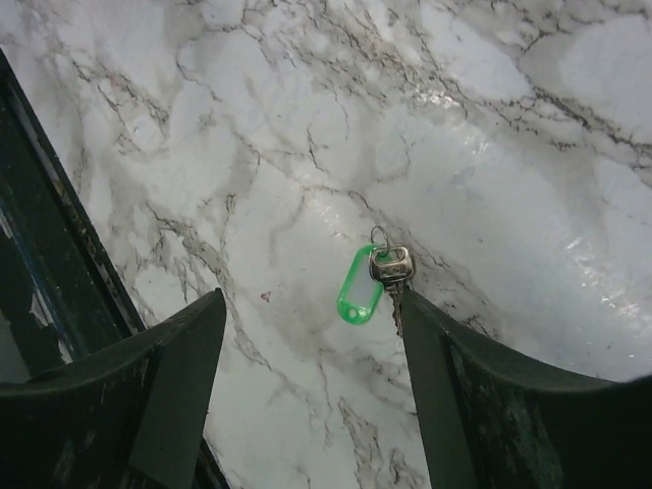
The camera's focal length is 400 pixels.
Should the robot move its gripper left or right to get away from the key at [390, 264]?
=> left
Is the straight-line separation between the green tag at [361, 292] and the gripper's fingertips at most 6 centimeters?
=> no
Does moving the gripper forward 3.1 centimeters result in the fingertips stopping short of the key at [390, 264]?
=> yes
